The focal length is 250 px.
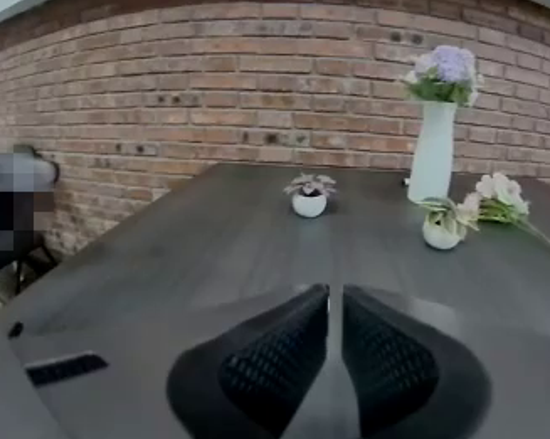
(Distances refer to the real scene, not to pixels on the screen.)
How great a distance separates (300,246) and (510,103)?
881 millimetres

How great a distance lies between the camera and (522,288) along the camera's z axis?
0.241 metres

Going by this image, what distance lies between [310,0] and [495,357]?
908 mm

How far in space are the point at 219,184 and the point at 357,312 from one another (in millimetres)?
605

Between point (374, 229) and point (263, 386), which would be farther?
point (374, 229)

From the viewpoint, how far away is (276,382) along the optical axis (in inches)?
3.51

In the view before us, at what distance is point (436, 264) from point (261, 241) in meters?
0.266

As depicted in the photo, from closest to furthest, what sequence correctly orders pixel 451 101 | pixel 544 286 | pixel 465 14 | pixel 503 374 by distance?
pixel 503 374
pixel 544 286
pixel 451 101
pixel 465 14

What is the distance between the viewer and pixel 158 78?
0.786 m

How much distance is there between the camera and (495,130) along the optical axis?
62.4cm

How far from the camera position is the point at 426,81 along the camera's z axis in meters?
0.364

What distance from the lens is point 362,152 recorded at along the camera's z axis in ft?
2.487

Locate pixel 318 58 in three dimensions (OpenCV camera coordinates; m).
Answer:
(0.117, -0.487, 0.662)

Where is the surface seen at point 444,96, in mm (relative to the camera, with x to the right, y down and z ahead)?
(325, -231, 380)

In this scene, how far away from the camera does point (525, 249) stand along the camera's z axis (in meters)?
0.306

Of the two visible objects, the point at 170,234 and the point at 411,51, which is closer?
the point at 170,234

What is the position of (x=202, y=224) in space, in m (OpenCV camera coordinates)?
(-0.129, 0.011, 0.469)

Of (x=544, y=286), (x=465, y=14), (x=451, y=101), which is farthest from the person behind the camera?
(x=465, y=14)

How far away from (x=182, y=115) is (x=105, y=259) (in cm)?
62.2

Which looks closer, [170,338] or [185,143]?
[170,338]

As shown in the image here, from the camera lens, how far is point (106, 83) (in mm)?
833

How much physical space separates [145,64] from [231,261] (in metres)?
0.817

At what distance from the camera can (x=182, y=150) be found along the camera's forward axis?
88.0cm
